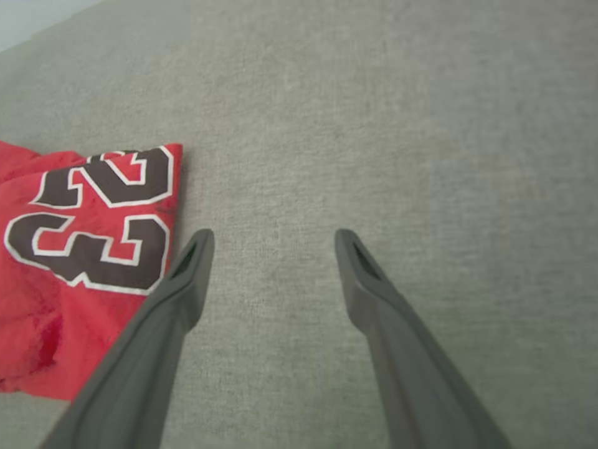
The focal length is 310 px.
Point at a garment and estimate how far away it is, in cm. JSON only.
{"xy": [25, 260], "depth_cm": 15.3}
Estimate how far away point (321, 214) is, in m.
0.152
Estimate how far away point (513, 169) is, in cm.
13.1
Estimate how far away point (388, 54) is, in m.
0.173
